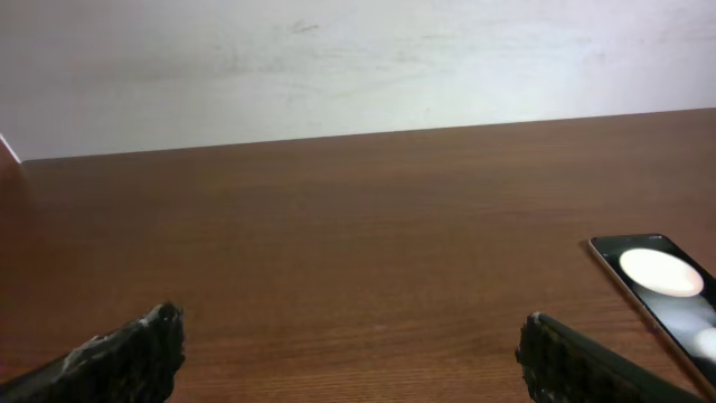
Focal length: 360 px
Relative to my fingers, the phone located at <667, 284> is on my right.
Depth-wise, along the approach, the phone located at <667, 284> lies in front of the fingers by 165 millimeters.
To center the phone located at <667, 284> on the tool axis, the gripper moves 254 millimeters to the right and 118 millimeters down.
